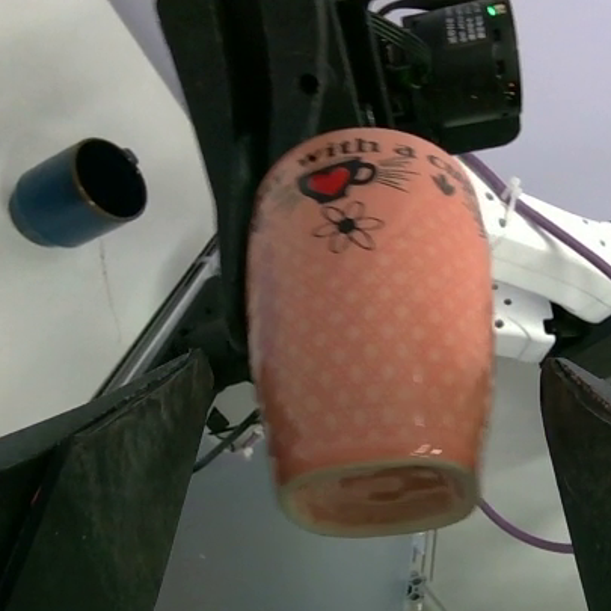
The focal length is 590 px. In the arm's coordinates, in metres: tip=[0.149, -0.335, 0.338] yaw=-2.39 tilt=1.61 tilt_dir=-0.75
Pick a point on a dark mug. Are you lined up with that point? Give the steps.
Dark mug: at (82, 193)
Spot straight below the gripper: (372, 366)
Gap right in the image ≈ 0.003 m
Gap up in the image ≈ 0.232 m
Image right, in the arm's axes = (cos(yaw), sin(yaw)) = (cos(-2.39), sin(-2.39)) = (-0.731, -0.683)
Image up, in the arm's axes = (-sin(yaw), cos(yaw)) = (0.683, -0.731)
Move = gap right × image right + gap up × image up = 0.003 × (-0.731, -0.683) + 0.232 × (0.683, -0.731) = (0.156, -0.172) m
Target = tip + move = (0.149, -0.335) + (0.156, -0.172) = (0.305, -0.507) m
Length of the move = √(0.156² + (-0.172)²) = 0.232 m
Lined up (within 0.02 m)? 0.232 ≥ 0.02, so no
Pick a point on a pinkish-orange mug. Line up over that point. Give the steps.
Pinkish-orange mug: at (370, 276)
Spot straight below the gripper: (372, 366)
Gap right in the image ≈ -0.026 m
Gap up in the image ≈ 0.001 m
Image right, in the arm's axes = (cos(yaw), sin(yaw)) = (cos(-2.39), sin(-2.39)) = (-0.731, -0.683)
Image up, in the arm's axes = (-sin(yaw), cos(yaw)) = (0.683, -0.731)
Move = gap right × image right + gap up × image up = -0.026 × (-0.731, -0.683) + 0.001 × (0.683, -0.731) = (0.020, 0.017) m
Target = tip + move = (0.149, -0.335) + (0.020, 0.017) = (0.169, -0.318) m
Length of the move = √(0.020² + 0.017²) = 0.026 m
Lined up before moving (within 0.02 m)? 0.026 ≥ 0.02, so no
